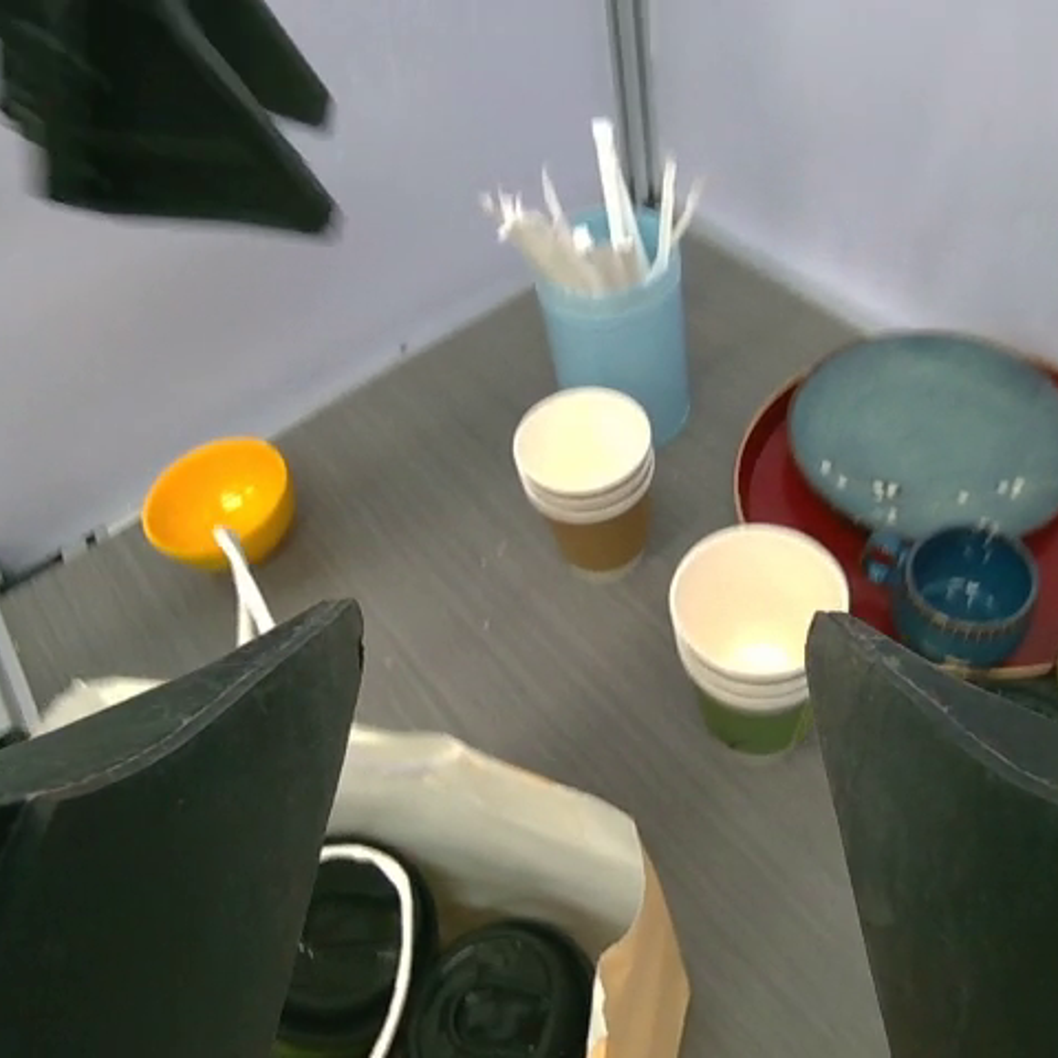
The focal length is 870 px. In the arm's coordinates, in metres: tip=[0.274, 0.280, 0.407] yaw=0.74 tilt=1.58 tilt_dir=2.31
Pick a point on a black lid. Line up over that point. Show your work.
Black lid: pixel (508, 992)
Where the gripper would land: (655, 959)
Gap right in the image ≈ -0.062 m
Gap up in the image ≈ -0.001 m
Image right, in the arm's axes = (cos(yaw), sin(yaw)) = (cos(0.74), sin(0.74)) = (0.738, 0.674)
Image up, in the arm's axes = (-sin(yaw), cos(yaw)) = (-0.674, 0.738)
Move = gap right × image right + gap up × image up = -0.062 × (0.738, 0.674) + (-0.001) × (-0.674, 0.738) = (-0.045, -0.043) m
New position = tip + move = (0.274, 0.280) + (-0.045, -0.043) = (0.229, 0.237) m
Distance to move = √((-0.045)² + (-0.043)²) = 0.062 m
Lined up already (within 0.02 m)? 0.062 ≥ 0.02, so no
